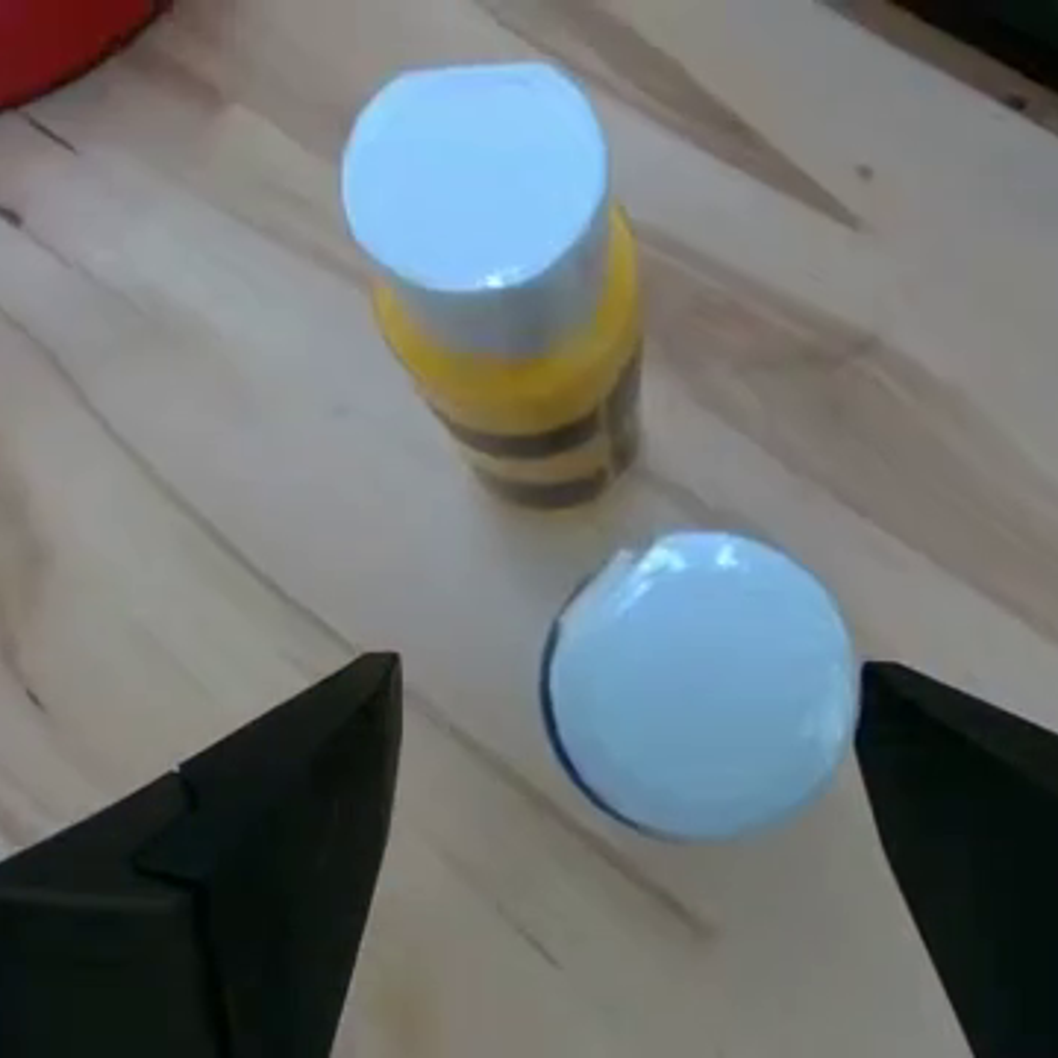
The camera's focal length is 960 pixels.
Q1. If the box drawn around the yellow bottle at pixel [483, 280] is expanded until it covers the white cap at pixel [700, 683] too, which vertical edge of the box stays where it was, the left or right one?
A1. left

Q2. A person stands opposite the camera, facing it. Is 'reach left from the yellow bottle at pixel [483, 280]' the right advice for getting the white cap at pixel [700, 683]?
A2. yes

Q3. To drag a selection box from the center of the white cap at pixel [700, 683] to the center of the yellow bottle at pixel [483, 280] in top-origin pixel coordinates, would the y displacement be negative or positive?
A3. negative

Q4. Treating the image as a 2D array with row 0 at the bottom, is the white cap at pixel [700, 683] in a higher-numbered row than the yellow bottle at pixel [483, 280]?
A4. no

